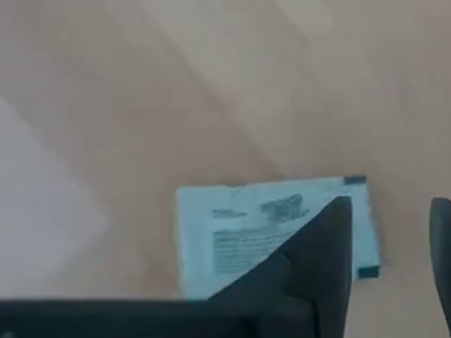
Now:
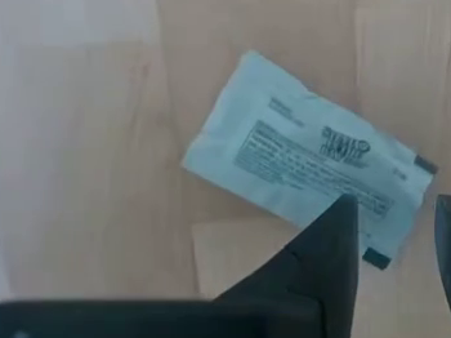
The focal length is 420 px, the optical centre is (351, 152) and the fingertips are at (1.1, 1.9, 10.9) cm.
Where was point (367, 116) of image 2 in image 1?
[286, 175]
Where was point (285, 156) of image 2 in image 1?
[245, 245]
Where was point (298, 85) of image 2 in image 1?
[224, 189]
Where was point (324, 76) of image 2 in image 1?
[236, 169]
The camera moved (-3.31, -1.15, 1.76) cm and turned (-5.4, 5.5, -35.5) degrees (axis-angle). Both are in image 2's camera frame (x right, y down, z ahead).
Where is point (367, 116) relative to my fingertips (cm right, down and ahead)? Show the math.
In image 1: (286, 175)
Lens distortion: small
With the camera's turn undone = (286, 175) rotated by (5.4, -5.5, 35.5) degrees = (257, 83)
Shift in x = 257 - 367 = -110 px
Pixels from centre = 257 - 351 = -94 px
Depth = (focal length * move right - pixels from centre * move ahead) / shift = (420 * (-3.31) - (-94) * 1.76) / (-110) = (-1390.2 - (-165.44)) / (-110) = -1224.76 / (-110) = 11.1 cm
Right of the camera = (x - centre x) * depth / focal length = (367 - 351) * 11.1 / 420 = 0.4 cm
Down from the camera = (y - centre y) * depth / focal length = (116 - 152) * 11.1 / 420 = -1.0 cm
Offset = (right, down, depth) - fingertips = (0.4, -1.0, 11.1) - (1.1, 1.9, 10.9) = (-0.7, -2.9, 0.2) cm
Is that point where the fingertips would close? no
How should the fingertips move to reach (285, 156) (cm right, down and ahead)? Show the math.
In image 1: (245, 245)
Lens distortion: small
With the camera's turn undone = (245, 245) rotated by (5.4, -5.5, 35.5) degrees = (181, 116)
Shift in x = 181 - 285 = -104 px
Pixels from centre = 181 - 351 = -170 px
Depth = (focal length * move right - pixels from centre * move ahead) / shift = (420 * (-3.31) - (-170) * 1.76) / (-104) = (-1390.2 - (-299.2)) / (-104) = -1091 / (-104) = 10.5 cm
Right of the camera = (x - centre x) * depth / focal length = (285 - 351) * 10.5 / 420 = -1.6 cm
Down from the camera = (y - centre y) * depth / focal length = (156 - 152) * 10.5 / 420 = 0.1 cm
Offset = (right, down, depth) - fingertips = (-1.6, 0.1, 10.5) - (1.1, 1.9, 10.9) = (-2.7, -1.8, -0.4) cm
Is that point where the fingertips would close? maybe
